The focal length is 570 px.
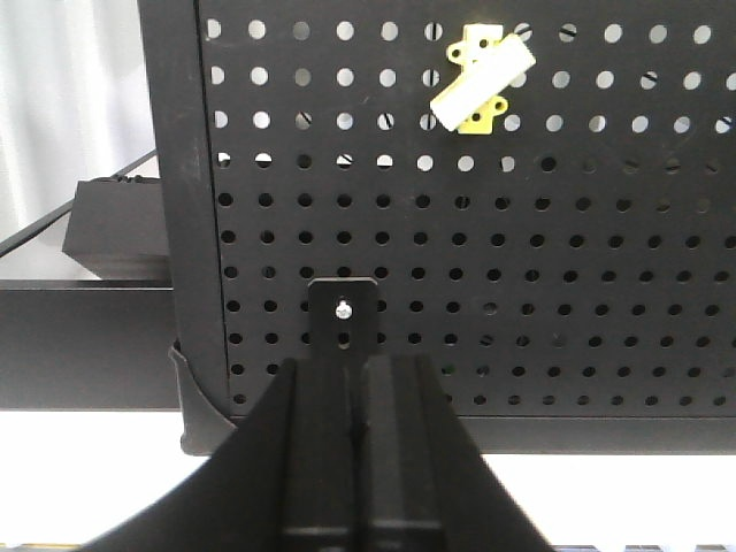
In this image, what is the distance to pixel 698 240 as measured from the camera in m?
0.232

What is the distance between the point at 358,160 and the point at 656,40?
115mm

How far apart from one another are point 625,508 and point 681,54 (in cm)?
19.5

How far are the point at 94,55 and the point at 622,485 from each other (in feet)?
2.960

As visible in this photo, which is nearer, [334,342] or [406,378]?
[406,378]

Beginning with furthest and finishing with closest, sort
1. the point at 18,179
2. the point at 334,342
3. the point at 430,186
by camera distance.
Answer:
the point at 18,179 > the point at 334,342 > the point at 430,186

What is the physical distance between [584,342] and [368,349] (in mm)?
94

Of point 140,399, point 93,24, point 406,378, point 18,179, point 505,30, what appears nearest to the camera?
point 406,378

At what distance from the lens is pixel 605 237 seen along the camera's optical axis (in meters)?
0.231

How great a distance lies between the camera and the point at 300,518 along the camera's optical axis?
6.8 centimetres

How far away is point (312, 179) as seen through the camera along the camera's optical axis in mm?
222

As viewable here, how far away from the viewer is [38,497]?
26.0 centimetres

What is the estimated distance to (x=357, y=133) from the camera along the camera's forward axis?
215 millimetres

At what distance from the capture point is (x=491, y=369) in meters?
0.254

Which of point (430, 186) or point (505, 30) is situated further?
point (430, 186)

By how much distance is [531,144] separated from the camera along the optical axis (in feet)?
0.712

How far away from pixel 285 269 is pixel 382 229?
0.044 m

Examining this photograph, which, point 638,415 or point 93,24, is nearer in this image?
point 638,415

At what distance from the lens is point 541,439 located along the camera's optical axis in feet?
0.881

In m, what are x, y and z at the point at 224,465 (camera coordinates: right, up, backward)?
(-0.017, -0.028, -0.075)

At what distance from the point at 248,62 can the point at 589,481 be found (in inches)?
9.24

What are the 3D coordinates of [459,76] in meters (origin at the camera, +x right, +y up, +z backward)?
(0.036, 0.061, -0.198)

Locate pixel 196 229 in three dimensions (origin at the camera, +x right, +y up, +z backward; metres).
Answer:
(-0.064, 0.009, -0.228)
